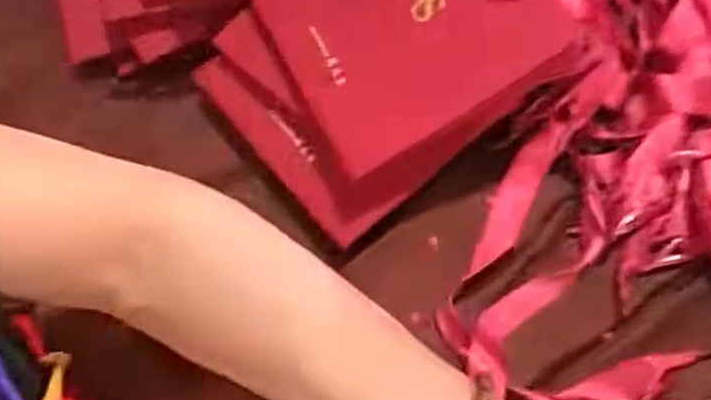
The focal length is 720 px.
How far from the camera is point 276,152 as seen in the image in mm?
426

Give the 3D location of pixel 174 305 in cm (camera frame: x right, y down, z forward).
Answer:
(-7.3, 4.2, 29.6)

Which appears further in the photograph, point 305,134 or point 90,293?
point 305,134

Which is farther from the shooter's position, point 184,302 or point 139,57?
point 139,57

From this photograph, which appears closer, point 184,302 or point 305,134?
point 184,302

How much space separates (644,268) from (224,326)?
9.41 inches

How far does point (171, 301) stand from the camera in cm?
29.5

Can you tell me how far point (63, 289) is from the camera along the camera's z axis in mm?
285

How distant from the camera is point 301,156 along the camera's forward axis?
1.362 ft

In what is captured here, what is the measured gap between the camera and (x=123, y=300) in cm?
29.4

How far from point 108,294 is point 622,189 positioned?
275 millimetres

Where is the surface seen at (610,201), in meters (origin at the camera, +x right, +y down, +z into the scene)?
(0.146, 0.000, 0.403)

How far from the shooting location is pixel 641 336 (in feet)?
1.297

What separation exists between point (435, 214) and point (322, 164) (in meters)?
0.074

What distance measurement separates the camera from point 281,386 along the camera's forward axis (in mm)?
309

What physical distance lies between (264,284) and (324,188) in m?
0.122

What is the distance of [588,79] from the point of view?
1.317 ft

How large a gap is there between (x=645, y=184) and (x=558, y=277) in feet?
0.240

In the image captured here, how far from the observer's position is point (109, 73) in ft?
1.505

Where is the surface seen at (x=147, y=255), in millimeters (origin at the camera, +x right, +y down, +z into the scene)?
(-80, 21, 282)

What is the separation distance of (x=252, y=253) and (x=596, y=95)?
233 millimetres
